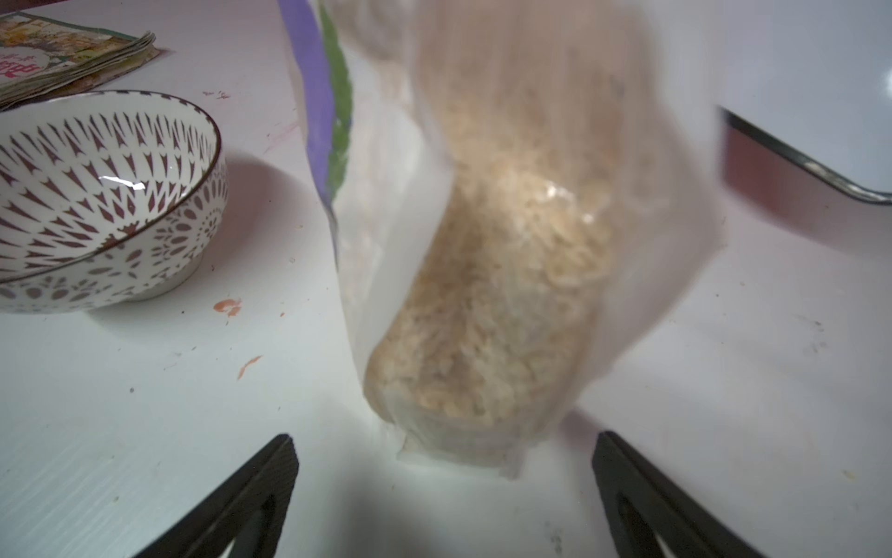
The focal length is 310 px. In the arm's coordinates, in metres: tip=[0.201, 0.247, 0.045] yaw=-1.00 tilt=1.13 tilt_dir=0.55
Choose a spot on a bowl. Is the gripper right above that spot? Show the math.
Bowl: pixel (116, 192)
Going straight down, the gripper lands at: (439, 472)
Error right in the picture ≈ -0.186 m
Error up in the picture ≈ 0.124 m
Picture right, in the arm's axes = (cos(yaw), sin(yaw)) = (cos(-1.00), sin(-1.00)) = (0.540, -0.841)
Picture up, in the arm's axes = (-sin(yaw), cos(yaw)) = (0.841, 0.540)
Move = error right · picture right + error up · picture up = -0.186 · (0.540, -0.841) + 0.124 · (0.841, 0.540) = (0.004, 0.223) m
New position = tip + move = (0.201, 0.247) + (0.004, 0.223) = (0.205, 0.470) m
Distance to move = √(0.004² + 0.223²) = 0.223 m
Lined up (within 0.02 m)? 0.223 ≥ 0.02, so no
